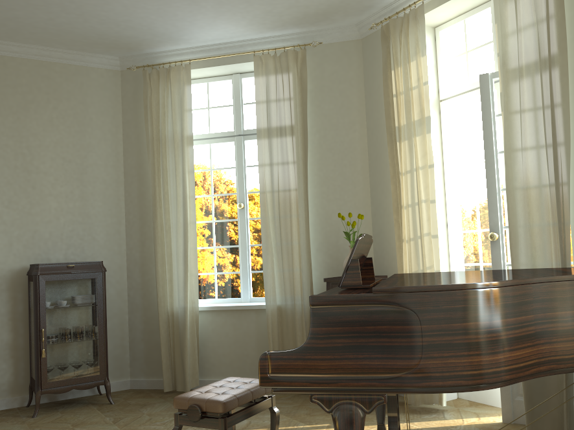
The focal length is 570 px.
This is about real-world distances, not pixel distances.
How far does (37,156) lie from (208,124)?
181 cm

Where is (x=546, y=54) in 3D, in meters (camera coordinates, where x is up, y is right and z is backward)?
(1.08, 1.75, -3.86)

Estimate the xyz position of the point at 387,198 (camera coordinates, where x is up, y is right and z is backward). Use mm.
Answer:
(158, 956, -5470)

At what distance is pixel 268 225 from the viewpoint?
5750mm

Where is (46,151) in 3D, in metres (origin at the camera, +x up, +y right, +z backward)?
(0.65, -2.47, -5.98)

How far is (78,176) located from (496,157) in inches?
165

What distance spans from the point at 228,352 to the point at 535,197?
136 inches

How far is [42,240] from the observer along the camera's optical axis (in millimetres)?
5883

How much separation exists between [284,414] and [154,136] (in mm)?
3111

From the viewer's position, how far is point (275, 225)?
576 centimetres

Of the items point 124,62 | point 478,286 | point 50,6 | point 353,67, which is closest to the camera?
point 478,286

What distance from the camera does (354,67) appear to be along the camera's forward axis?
581 cm

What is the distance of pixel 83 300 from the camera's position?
5.51 metres

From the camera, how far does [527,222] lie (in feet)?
12.7

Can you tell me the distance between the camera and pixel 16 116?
586 centimetres

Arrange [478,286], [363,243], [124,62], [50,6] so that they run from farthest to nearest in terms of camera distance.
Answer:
1. [124,62]
2. [50,6]
3. [363,243]
4. [478,286]

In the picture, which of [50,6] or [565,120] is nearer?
[565,120]

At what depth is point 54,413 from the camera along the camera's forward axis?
17.4 feet

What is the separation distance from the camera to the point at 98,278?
18.4 feet

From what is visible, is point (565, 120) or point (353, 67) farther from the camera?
point (353, 67)

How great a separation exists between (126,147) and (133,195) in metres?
0.53

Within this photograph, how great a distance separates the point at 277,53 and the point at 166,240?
7.45ft

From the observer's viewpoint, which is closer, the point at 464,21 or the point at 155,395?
the point at 464,21
